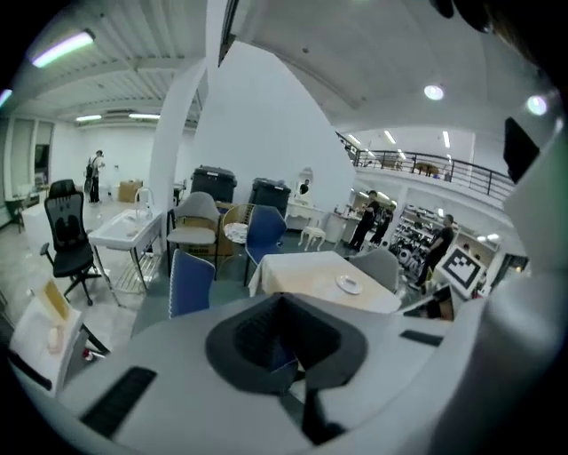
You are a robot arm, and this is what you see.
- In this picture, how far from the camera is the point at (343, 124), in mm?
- Roughly 5152mm from the viewpoint.
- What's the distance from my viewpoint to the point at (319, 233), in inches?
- 93.6in, roughly.
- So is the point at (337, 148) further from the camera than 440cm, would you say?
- Nope.
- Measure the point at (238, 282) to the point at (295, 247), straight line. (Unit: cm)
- I'd say 136.7cm.
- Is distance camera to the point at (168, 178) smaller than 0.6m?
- Nope.
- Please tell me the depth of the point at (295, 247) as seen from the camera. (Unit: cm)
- Roughly 247.1cm from the viewpoint.
